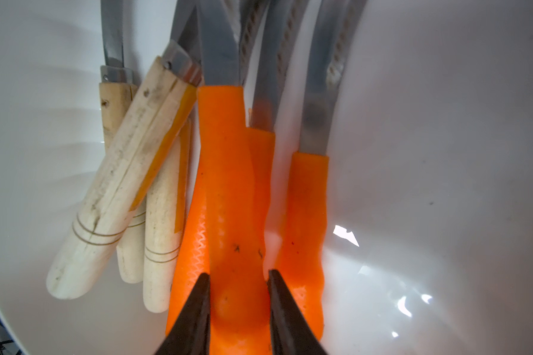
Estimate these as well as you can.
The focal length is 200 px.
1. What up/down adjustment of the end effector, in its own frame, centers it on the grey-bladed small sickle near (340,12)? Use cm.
up: 10.4
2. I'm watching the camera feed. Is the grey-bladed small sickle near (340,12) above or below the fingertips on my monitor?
above
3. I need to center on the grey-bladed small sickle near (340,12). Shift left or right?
right
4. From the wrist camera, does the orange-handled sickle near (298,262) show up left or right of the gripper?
right
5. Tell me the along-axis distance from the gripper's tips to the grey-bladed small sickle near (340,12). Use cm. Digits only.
3.2
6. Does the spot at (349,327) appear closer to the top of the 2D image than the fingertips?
no
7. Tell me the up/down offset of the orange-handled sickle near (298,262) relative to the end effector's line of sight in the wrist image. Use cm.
up: 0.8
